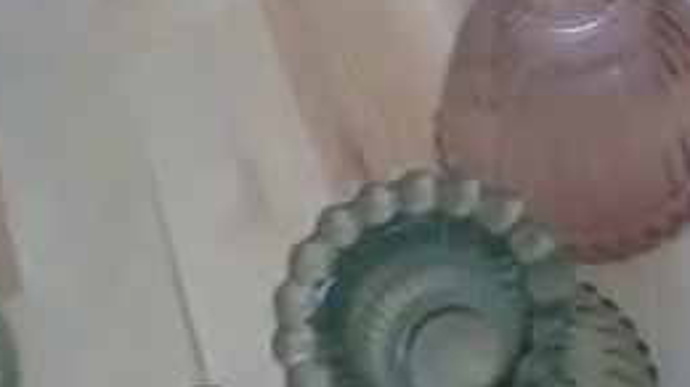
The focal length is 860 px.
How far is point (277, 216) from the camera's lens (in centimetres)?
22.2

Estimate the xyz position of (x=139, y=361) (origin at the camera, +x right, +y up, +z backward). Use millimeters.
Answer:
(-52, -43, -217)

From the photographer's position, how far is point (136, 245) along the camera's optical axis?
231 mm

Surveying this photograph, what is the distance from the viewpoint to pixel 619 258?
7.55 inches

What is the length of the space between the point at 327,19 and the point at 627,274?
107mm

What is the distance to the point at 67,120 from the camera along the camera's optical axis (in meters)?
0.254

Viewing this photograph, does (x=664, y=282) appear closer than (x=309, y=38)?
Yes

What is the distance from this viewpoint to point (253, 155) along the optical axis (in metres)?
0.231

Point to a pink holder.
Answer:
(579, 35)

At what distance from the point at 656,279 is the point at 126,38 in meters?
0.164

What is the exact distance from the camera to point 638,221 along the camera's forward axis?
18.5 cm

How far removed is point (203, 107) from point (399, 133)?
0.057 metres

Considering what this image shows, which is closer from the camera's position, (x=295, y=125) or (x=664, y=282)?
(x=664, y=282)

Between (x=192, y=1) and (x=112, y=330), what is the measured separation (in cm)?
9.8

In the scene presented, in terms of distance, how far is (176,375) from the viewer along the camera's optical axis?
0.699 ft

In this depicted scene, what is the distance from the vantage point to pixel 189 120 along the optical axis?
0.791 ft

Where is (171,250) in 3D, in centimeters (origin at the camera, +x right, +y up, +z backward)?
(-4.5, -1.5, -22.7)
